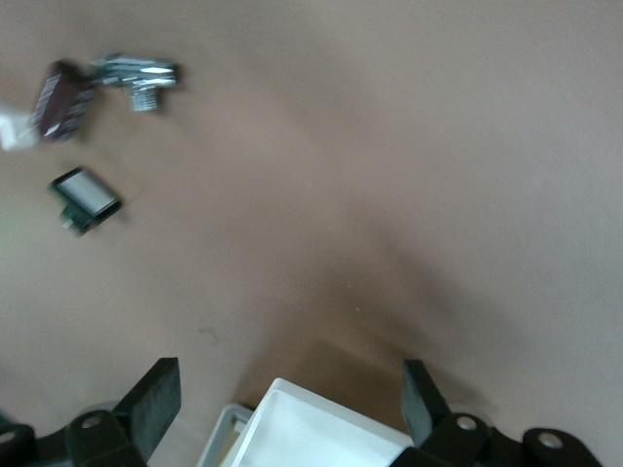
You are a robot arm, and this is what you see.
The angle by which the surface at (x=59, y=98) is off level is 3°.
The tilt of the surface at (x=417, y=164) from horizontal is 0°.
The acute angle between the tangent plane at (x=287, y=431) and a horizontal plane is 15°.
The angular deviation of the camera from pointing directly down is 32°.
